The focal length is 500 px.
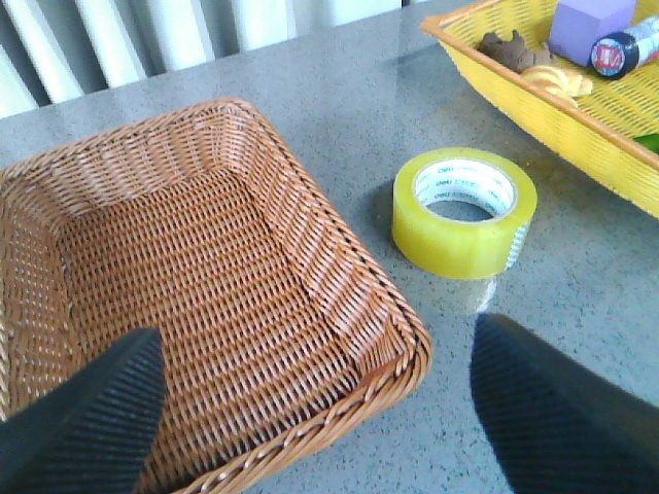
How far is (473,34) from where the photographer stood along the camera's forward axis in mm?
600

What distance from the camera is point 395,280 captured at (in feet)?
1.345

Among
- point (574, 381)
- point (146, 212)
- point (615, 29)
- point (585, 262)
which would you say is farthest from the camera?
point (615, 29)

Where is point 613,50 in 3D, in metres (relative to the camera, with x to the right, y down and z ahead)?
(0.299, -0.183, 0.538)

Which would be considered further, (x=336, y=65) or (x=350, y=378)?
(x=336, y=65)

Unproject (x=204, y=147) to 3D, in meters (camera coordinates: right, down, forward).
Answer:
(-0.123, -0.075, 0.495)

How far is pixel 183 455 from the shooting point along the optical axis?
0.309 metres

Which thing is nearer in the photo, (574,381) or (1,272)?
(574,381)

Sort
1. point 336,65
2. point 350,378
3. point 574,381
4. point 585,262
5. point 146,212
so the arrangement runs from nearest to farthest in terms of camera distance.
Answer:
point 574,381 → point 350,378 → point 585,262 → point 146,212 → point 336,65

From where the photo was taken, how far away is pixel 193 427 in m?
0.320

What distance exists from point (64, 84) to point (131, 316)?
393 mm

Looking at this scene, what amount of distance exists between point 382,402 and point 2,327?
0.241 m

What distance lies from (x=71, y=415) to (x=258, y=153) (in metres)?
0.398

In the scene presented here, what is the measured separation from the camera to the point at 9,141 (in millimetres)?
584

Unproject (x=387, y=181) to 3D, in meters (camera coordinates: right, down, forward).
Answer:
(0.057, -0.042, 0.499)

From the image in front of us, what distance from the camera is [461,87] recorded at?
605mm

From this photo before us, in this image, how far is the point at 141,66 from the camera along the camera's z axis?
0.666 metres

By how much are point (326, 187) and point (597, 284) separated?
0.815 feet

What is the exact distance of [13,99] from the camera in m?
0.619

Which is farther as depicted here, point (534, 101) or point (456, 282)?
point (534, 101)

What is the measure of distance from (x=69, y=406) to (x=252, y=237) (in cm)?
36.1

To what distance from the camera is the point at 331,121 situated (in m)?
0.578

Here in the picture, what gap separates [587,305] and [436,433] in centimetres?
15.4
